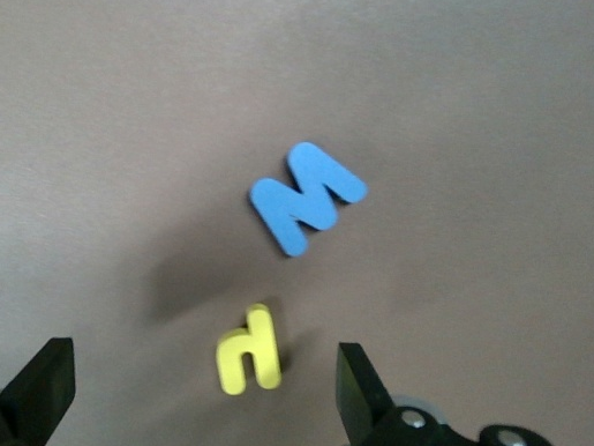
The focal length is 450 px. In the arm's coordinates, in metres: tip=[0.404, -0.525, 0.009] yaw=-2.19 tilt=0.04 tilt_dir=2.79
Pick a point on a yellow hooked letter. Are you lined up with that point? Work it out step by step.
Yellow hooked letter: at (250, 349)
Spot straight below the gripper: (208, 342)
Error right in the image ≈ 0.017 m
Error up in the image ≈ 0.001 m
Image right, in the arm's axes = (cos(yaw), sin(yaw)) = (cos(-2.19), sin(-2.19)) = (-0.580, -0.814)
Image up, in the arm's axes = (-sin(yaw), cos(yaw)) = (0.814, -0.580)
Move = error right · image right + error up · image up = 0.017 · (-0.580, -0.814) + 0.001 · (0.814, -0.580) = (-0.009, -0.014) m
Target = tip + move = (0.404, -0.525) + (-0.009, -0.014) = (0.395, -0.539) m
Length of the move = √((-0.009)² + (-0.014)²) = 0.017 m
Lined up (within 0.02 m)? 0.017 < 0.02, so yes
